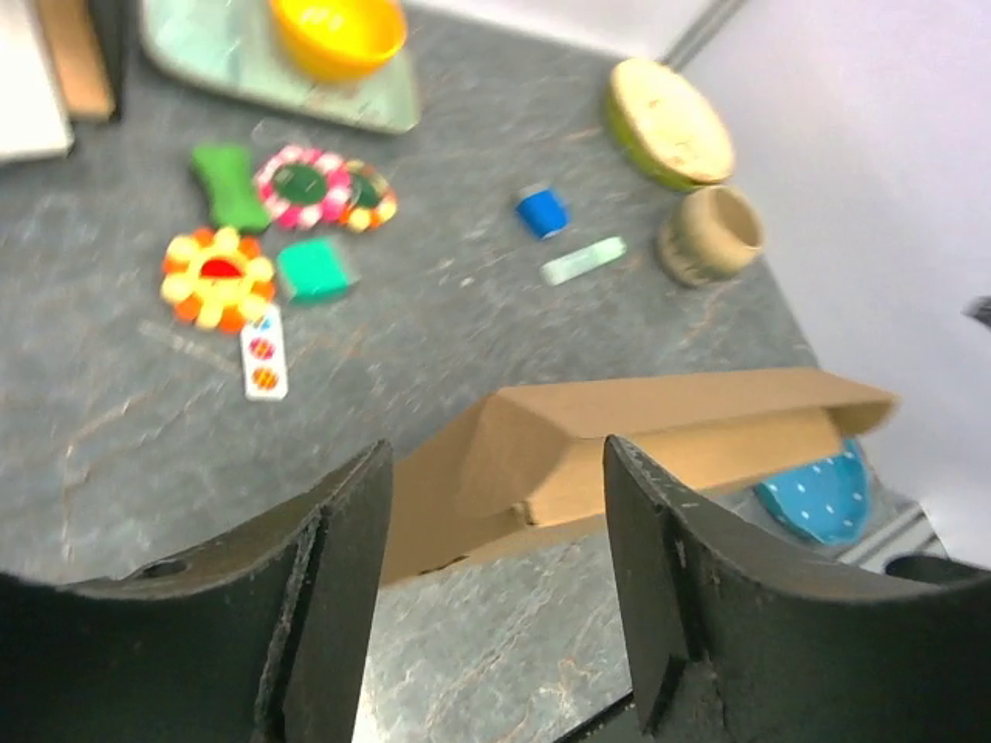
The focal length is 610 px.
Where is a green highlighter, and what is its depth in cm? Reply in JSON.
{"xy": [315, 274], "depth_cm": 43.1}
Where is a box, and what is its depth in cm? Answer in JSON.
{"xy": [504, 483], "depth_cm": 25.3}
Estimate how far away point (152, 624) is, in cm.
4.9
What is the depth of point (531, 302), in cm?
56.1
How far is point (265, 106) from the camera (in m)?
0.496
